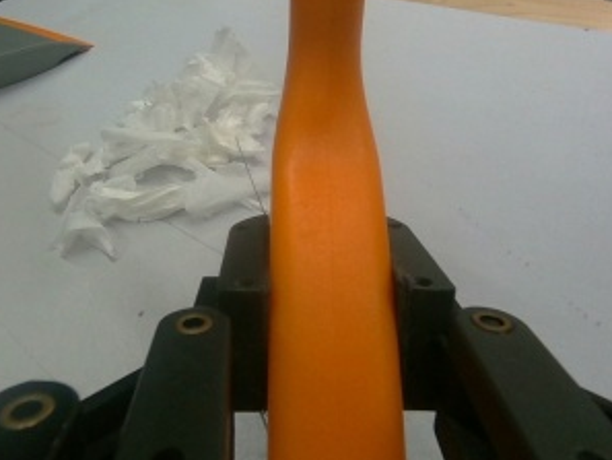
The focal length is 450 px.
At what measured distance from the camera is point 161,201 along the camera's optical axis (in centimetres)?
24.0

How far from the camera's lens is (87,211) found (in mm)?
238

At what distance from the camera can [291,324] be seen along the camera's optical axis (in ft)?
0.256

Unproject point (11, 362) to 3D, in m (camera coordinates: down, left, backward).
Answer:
(0.059, 0.132, -0.190)

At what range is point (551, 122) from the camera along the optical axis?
26.9 centimetres

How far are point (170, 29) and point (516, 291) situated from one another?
1.199ft

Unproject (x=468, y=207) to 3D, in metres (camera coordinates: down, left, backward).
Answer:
(-0.011, -0.081, -0.230)

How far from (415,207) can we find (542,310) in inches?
2.95

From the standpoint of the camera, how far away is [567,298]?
0.192m

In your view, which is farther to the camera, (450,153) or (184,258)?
(450,153)

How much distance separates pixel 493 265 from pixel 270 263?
0.150 meters

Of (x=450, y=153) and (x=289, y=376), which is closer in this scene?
(x=289, y=376)

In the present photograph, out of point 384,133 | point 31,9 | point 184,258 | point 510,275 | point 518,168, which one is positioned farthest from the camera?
point 31,9

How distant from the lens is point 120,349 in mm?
190

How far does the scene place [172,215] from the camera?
0.241 meters

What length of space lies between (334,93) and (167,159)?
0.180m

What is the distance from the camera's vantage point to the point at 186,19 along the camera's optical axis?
16.36 inches

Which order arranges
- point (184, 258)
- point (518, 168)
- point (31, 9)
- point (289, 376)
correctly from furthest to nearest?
point (31, 9)
point (518, 168)
point (184, 258)
point (289, 376)

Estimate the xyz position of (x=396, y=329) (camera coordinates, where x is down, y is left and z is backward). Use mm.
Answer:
(18, -16, -81)

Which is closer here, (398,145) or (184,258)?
(184,258)

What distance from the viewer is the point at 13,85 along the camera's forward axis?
360 millimetres

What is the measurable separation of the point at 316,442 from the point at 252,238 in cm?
4.2

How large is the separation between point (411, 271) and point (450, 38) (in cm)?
31.6
